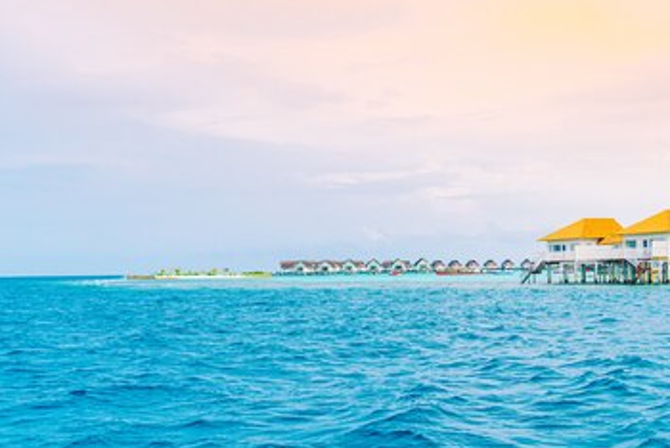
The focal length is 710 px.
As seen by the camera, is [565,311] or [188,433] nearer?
[188,433]

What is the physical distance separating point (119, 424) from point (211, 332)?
73.1 feet

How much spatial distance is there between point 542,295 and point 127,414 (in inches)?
2051

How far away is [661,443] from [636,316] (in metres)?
27.3

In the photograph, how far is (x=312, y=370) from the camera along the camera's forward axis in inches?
827

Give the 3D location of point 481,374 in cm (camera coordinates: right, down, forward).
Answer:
(394, 406, 1879)

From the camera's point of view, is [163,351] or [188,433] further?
[163,351]

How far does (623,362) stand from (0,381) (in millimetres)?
18192

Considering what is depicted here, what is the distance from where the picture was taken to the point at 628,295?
55.9m

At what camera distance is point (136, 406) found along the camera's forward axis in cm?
1654

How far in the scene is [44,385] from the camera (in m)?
20.6

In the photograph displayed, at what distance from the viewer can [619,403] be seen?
555 inches

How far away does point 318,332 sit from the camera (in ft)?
113

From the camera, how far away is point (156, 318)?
1880 inches

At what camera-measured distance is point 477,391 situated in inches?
635

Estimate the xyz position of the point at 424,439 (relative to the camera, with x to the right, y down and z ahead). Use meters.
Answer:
(1.46, 3.53, 11.45)

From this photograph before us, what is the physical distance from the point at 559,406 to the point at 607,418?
1.33 m

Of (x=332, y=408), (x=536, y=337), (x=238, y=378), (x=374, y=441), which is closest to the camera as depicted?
(x=374, y=441)

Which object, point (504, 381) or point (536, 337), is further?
point (536, 337)

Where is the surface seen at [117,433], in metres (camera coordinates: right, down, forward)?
(-4.12, 4.01, 13.74)

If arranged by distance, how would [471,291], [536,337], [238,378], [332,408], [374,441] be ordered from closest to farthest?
[374,441], [332,408], [238,378], [536,337], [471,291]

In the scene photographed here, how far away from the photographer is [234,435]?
12.9 metres

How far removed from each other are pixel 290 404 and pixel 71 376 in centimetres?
970
